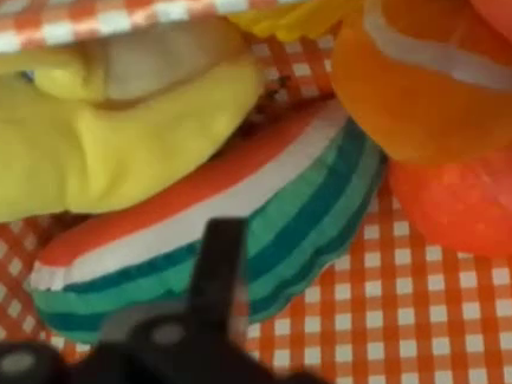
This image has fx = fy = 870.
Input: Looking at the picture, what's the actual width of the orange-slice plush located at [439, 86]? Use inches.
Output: ~2.1 inches
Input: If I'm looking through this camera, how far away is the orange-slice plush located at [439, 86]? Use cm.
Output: ~22.3 centimetres
